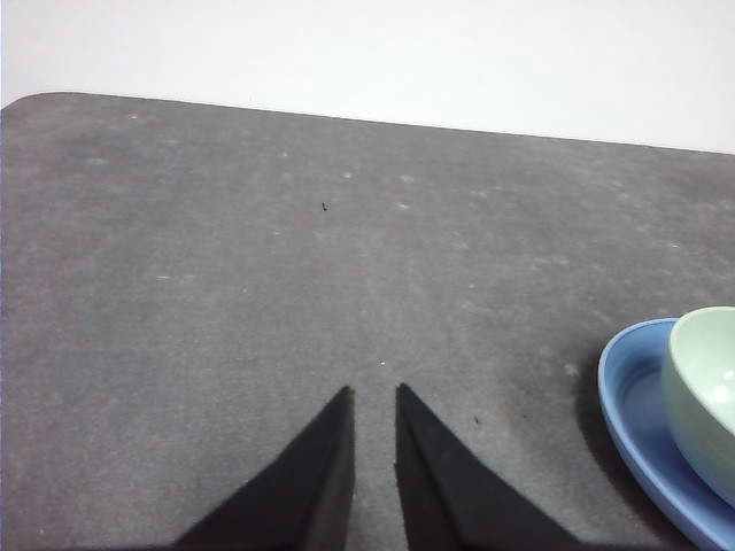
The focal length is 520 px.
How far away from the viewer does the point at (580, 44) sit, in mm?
approx. 692 mm
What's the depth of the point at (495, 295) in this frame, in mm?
approx. 389 mm
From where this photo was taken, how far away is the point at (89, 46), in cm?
approx. 62.1 cm
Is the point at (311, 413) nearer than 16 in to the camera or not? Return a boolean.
true
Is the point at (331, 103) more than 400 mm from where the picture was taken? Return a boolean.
true
